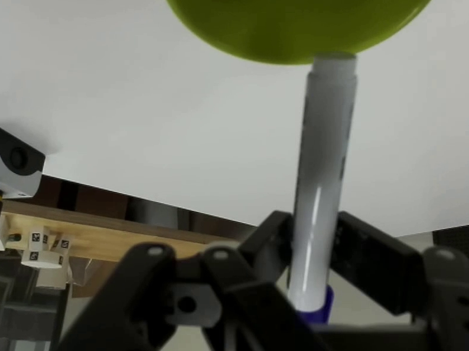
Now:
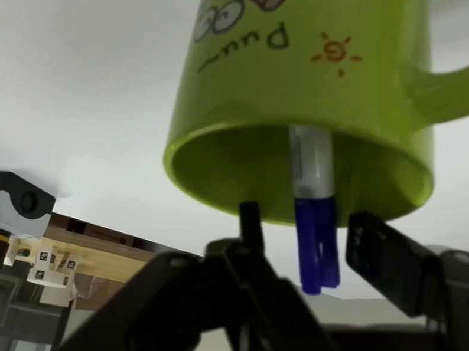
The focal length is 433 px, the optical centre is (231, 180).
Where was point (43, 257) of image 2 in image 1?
[35, 238]
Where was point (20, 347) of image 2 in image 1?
[19, 348]
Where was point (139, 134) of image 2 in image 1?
[127, 56]
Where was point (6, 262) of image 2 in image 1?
out of view
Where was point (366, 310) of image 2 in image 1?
hidden
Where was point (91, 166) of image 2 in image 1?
[79, 107]
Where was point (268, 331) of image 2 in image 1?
on the gripper
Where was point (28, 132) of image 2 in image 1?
[11, 70]
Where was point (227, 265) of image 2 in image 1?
on the gripper
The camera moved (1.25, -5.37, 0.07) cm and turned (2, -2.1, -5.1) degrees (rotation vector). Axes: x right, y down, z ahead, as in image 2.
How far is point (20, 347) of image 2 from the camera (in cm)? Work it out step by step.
In image 1: (19, 348)
Lens distortion: small
With the camera's turn undone = (19, 348) rotated by (-2, 2.1, 5.1) degrees = (21, 344)
Disparity in y = 344 - 347 = -3 px, too small to triangulate
Depth: about 466.9 cm
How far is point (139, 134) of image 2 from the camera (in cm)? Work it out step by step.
In image 1: (127, 56)
Lens distortion: small
With the camera's turn undone = (127, 56) rotated by (-2, 2.1, 5.1) degrees = (155, 65)
Disparity in y = 65 - 134 = -69 px
Pixels from centre = 65 - 180 = -115 px
Depth = (focal length * move down - pixels from centre * move ahead) / disparity = (433 * (-5.37) - (-115) * 0.07) / (-69) = (-2325.21 - (-8.05)) / (-69) = -2317.16 / (-69) = 33.6 cm
